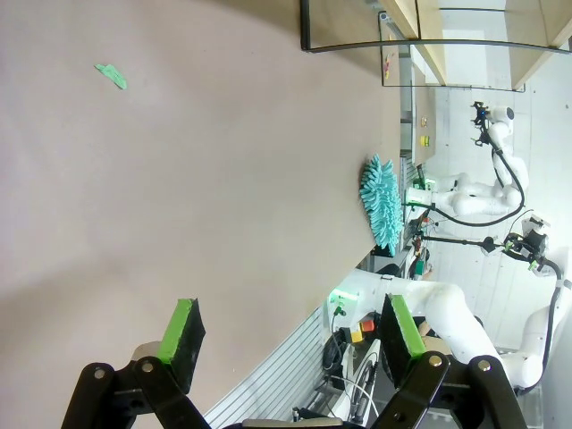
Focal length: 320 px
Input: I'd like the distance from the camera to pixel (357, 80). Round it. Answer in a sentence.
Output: From the lens, pixel (357, 80) is about 0.59m away.
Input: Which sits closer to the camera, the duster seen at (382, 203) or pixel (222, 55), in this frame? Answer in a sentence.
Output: Of pixel (222, 55) and the duster seen at (382, 203), the one nearer the lens is pixel (222, 55).
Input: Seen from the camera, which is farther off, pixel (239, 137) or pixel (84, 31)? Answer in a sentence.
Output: Of pixel (239, 137) and pixel (84, 31), the camera is farther from pixel (239, 137).
